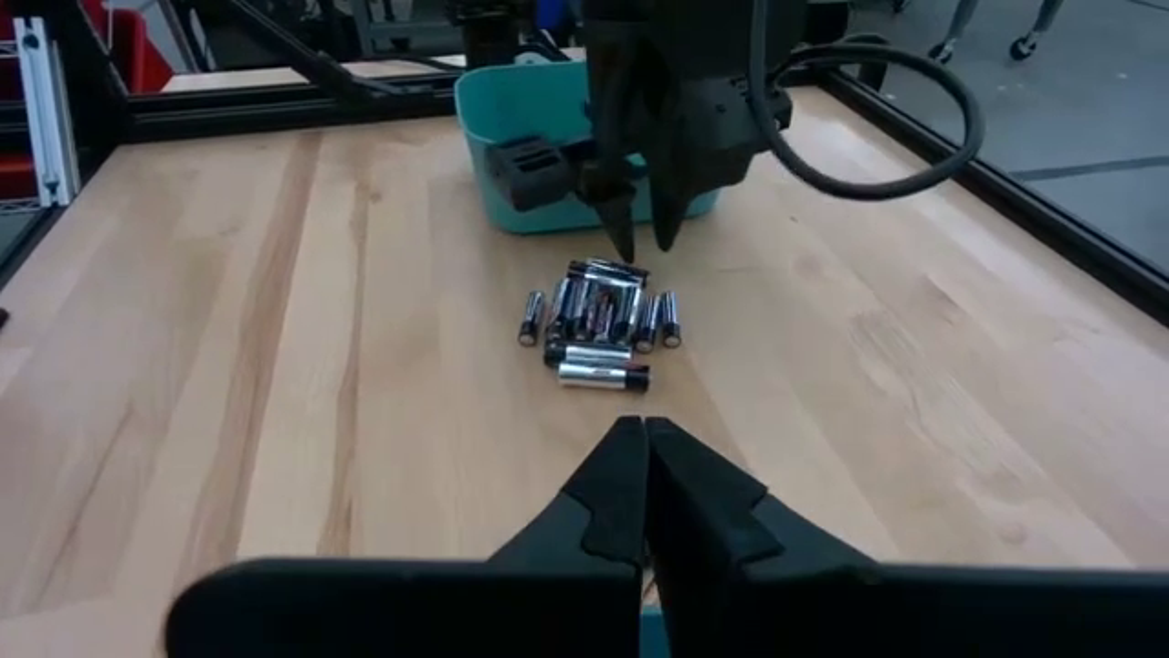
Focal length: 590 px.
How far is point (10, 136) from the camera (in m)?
0.493
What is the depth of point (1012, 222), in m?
0.458
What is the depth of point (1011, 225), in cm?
45.5
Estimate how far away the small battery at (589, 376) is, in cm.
32.4
